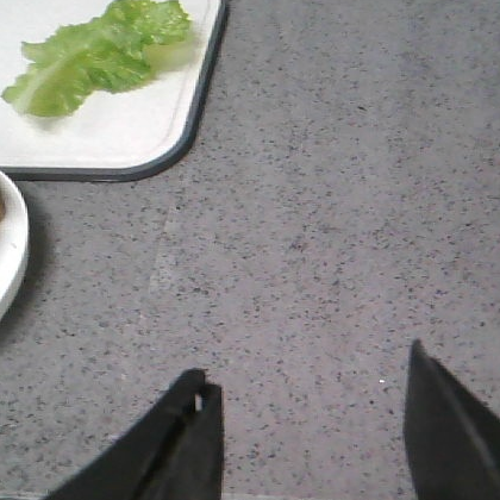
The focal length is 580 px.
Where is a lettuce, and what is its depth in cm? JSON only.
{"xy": [100, 52], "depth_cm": 44.7}
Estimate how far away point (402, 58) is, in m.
0.457
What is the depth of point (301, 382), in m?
0.296
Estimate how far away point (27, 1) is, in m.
0.533
